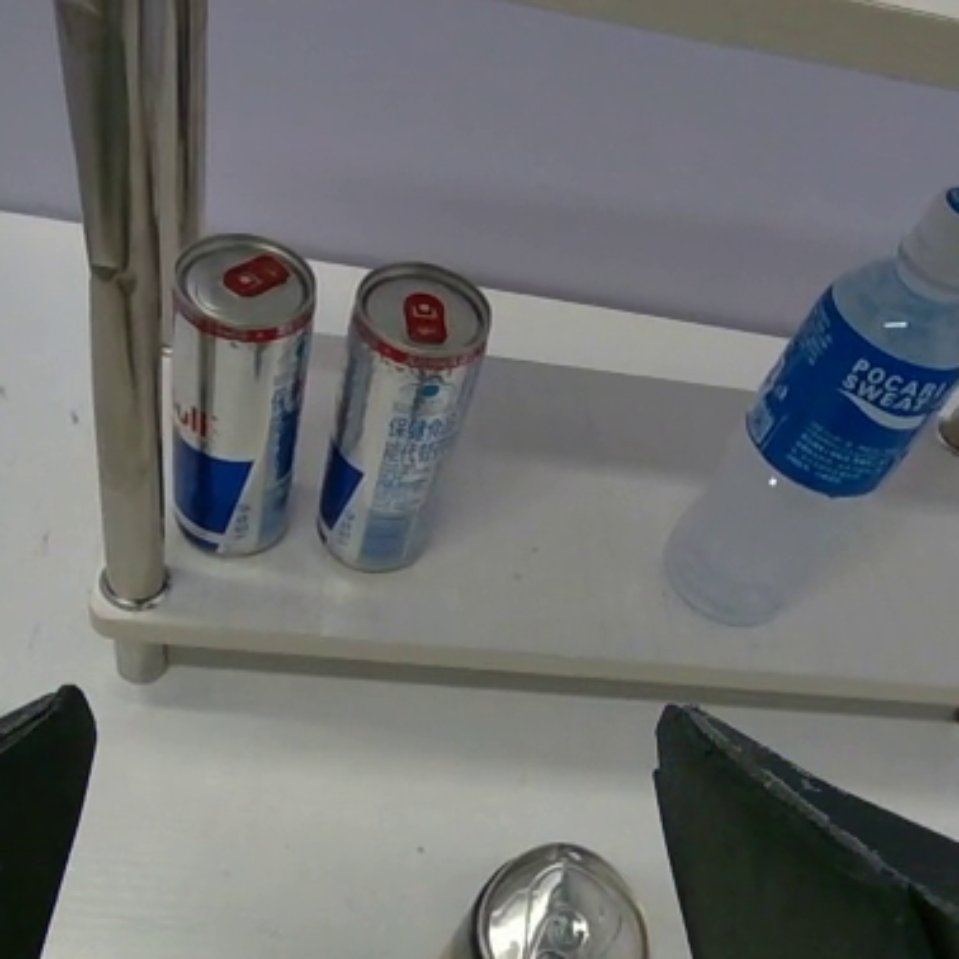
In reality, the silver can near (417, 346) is 4.9 cm wide.
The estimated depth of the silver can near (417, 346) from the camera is 35.7 cm.
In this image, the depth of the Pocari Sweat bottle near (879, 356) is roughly 36.2 cm.
